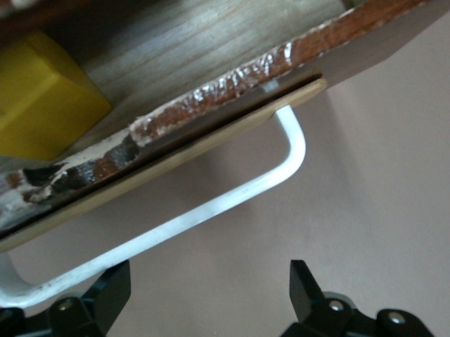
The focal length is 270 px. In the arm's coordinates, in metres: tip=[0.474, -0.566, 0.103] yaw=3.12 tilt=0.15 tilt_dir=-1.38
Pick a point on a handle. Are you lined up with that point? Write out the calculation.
Handle: pixel (21, 294)
Going straight down, the gripper lands at: (220, 238)
Offset right in the picture ≈ -0.089 m
Offset up in the picture ≈ 0.002 m
Picture right, in the arm's axes = (cos(yaw), sin(yaw)) = (cos(3.12), sin(3.12)) = (-1.000, 0.022)
Picture up, in the arm's axes = (-sin(yaw), cos(yaw)) = (-0.022, -1.000)
Move = offset right × picture right + offset up × picture up = -0.089 × (-1.000, 0.022) + 0.002 × (-0.022, -1.000) = (0.089, -0.004) m
Goal = tip + move = (0.474, -0.566) + (0.089, -0.004) = (0.563, -0.570) m
Length of the move = √(0.089² + (-0.004)²) = 0.089 m
Lined up (within 0.02 m)? 0.089 ≥ 0.02, so no
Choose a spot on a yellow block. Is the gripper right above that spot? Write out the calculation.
Yellow block: pixel (50, 103)
Going straight down, the gripper lands at: (220, 238)
Offset right in the picture ≈ -0.083 m
Offset up in the picture ≈ 0.100 m
Picture right, in the arm's axes = (cos(yaw), sin(yaw)) = (cos(3.12), sin(3.12)) = (-1.000, 0.022)
Picture up, in the arm's axes = (-sin(yaw), cos(yaw)) = (-0.022, -1.000)
Move = offset right × picture right + offset up × picture up = -0.083 × (-1.000, 0.022) + 0.100 × (-0.022, -1.000) = (0.081, -0.102) m
Goal = tip + move = (0.474, -0.566) + (0.081, -0.102) = (0.555, -0.668) m
Length of the move = √(0.081² + (-0.102)²) = 0.130 m
Lined up (within 0.02 m)? 0.130 ≥ 0.02, so no
